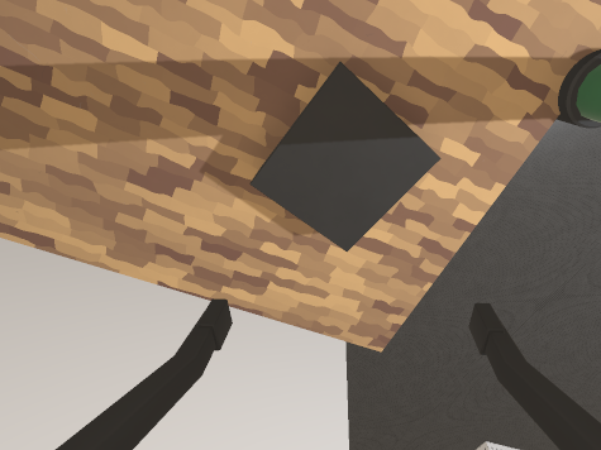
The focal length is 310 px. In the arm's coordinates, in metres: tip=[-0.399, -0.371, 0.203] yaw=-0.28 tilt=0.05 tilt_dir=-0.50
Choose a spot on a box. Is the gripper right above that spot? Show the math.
Box: at (344, 161)
Spot straight below the gripper: (341, 147)
Gap right in the image ≈ 0.004 m
Gap up in the image ≈ -0.017 m
Image right, in the arm's axes = (cos(yaw), sin(yaw)) = (cos(-0.28), sin(-0.28)) = (0.961, -0.276)
Image up, in the arm's axes = (-sin(yaw), cos(yaw)) = (0.276, 0.961)
Move = gap right · image right + gap up · image up = 0.004 · (0.961, -0.276) + (-0.017) · (0.276, 0.961) = (-0.001, -0.017) m
Target = tip + move = (-0.399, -0.371) + (-0.001, -0.017) = (-0.400, -0.388) m
Length of the move = √((-0.001)² + (-0.017)²) = 0.017 m
Lined up (within 0.02 m)? 0.017 < 0.02, so yes
